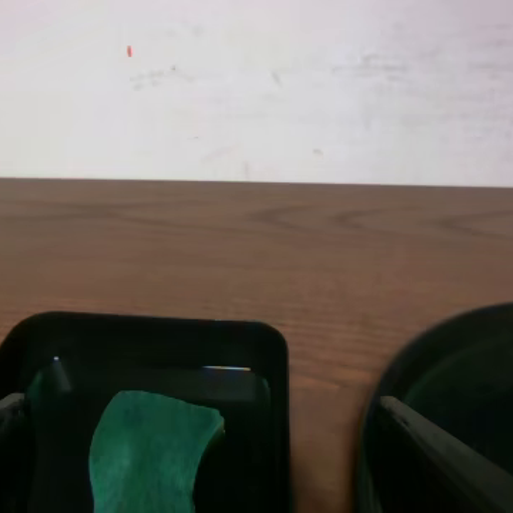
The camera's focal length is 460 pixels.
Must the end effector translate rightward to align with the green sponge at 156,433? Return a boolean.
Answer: false
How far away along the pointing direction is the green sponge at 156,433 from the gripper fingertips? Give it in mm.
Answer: 113 millimeters
